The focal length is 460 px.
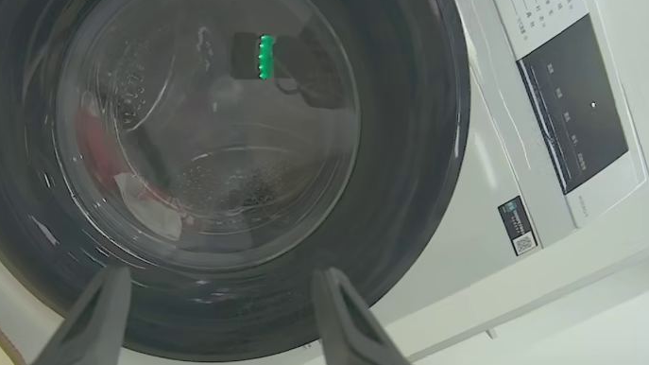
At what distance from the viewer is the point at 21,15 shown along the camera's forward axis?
371 millimetres

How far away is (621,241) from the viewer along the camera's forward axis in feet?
3.845

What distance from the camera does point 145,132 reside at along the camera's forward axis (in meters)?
0.492

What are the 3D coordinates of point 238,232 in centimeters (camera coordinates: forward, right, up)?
(50.9, -9.4, -5.6)

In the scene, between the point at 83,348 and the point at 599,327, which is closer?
the point at 83,348

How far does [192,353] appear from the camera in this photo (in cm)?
46.4

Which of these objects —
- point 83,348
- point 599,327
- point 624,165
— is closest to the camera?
point 83,348

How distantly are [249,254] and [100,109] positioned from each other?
22.6cm

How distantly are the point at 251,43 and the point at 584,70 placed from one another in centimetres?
30.6

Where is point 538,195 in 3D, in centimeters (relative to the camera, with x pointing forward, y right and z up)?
(50.7, 21.0, -1.5)

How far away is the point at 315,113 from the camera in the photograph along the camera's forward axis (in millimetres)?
473

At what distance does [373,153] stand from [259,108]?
12.5 cm

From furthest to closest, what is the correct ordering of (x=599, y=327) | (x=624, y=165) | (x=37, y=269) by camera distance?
(x=599, y=327), (x=624, y=165), (x=37, y=269)

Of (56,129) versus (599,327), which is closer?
(56,129)

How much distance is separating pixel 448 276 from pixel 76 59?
1.442 ft

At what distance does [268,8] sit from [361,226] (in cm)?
22.3

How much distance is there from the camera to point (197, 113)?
1.598 ft

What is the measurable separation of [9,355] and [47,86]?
0.989 feet

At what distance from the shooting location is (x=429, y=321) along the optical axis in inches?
48.54

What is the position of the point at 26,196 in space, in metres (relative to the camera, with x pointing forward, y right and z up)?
(0.406, -0.287, -0.011)

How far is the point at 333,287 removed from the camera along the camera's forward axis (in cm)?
9.5

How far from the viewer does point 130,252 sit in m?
0.474
